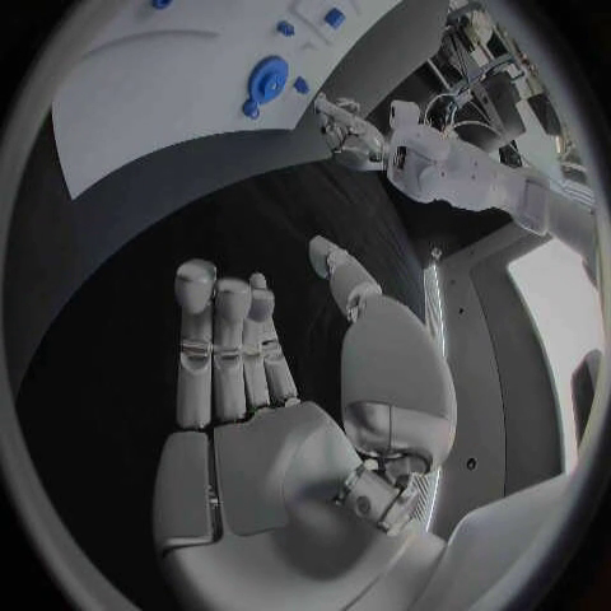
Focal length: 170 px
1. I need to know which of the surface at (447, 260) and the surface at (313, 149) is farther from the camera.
the surface at (447, 260)
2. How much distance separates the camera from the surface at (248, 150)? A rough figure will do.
0.3 m
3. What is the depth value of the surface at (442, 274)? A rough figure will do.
2.2 m
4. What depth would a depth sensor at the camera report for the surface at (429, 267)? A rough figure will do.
2.5 m
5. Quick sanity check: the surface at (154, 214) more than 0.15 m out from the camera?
yes
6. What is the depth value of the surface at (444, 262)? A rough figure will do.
2.3 m
